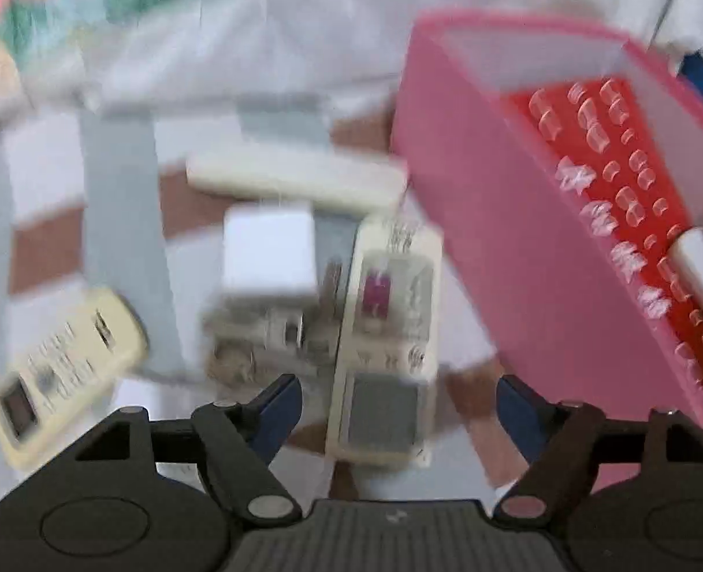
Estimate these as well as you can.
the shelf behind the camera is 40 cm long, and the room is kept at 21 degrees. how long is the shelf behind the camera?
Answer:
40 cm
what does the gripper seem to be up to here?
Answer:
it looks like it's about to pick up one of the small items on the cloth.
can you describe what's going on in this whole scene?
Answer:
a black gripper with two fingers is held over a patterned cloth with white, grey and brown areas. several small cream and white objects are lying on the cloth, and a pink box with something red and patterned inside is on the right. the picture is a bit blurry.
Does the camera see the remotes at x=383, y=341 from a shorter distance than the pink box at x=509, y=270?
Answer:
No
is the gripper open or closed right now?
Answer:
it's open
